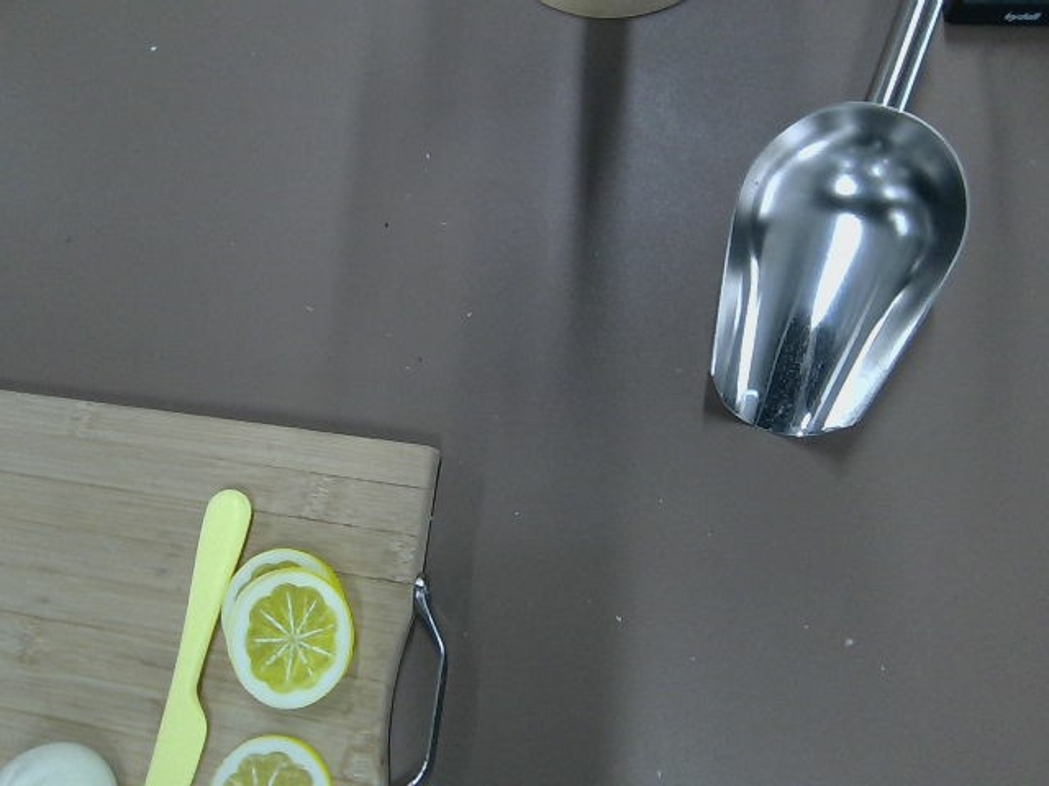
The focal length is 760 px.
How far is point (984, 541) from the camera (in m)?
0.34
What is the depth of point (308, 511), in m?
0.37
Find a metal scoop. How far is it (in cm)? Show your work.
Location: (854, 205)
Edge pixels: (755, 163), (949, 269)
Size in pixels = sqrt((949 - 755)^2 + (269 - 163)^2) = 221 px
Actual size: about 9.6 cm
Distance = focal length * actual size / size in pixels = 760 * 9.6 / 221 = 33.0 cm
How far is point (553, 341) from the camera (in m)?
0.38
